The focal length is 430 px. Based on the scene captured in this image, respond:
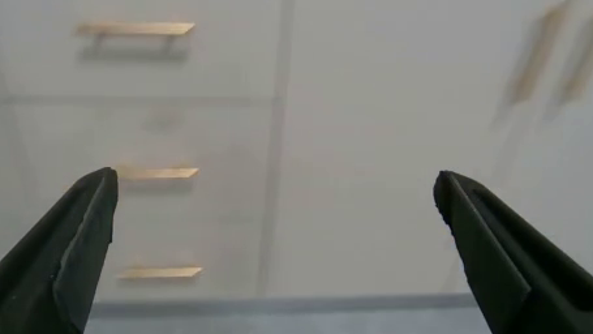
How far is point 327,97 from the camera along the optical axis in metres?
0.66

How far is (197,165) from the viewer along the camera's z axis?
68.2cm

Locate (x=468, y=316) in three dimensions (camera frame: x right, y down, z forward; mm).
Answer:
(408, 359, 1038)

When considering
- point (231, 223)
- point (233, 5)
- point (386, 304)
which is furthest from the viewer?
point (386, 304)

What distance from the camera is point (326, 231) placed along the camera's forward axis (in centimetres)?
80.4

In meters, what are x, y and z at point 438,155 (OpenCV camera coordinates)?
(0.238, -0.017, 0.753)

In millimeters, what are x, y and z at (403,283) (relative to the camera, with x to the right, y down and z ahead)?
(226, 252, 924)

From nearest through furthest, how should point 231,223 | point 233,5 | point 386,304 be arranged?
point 233,5 → point 231,223 → point 386,304

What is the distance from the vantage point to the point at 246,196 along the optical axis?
73.0 centimetres

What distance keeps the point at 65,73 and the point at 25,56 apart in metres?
0.06

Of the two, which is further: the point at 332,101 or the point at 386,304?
the point at 386,304

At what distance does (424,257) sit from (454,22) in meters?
0.47

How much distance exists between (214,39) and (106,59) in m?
0.15

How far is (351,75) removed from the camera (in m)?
0.64

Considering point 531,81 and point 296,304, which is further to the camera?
point 296,304

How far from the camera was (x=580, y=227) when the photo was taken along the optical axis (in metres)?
0.91

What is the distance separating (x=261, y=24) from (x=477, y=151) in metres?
0.43

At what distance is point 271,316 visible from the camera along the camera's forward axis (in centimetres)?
95.4

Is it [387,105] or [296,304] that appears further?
[296,304]

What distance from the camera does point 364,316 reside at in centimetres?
99.7

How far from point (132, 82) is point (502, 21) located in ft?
1.73

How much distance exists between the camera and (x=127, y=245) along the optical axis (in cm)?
74.6

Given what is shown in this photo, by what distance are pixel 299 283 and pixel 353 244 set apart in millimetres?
143
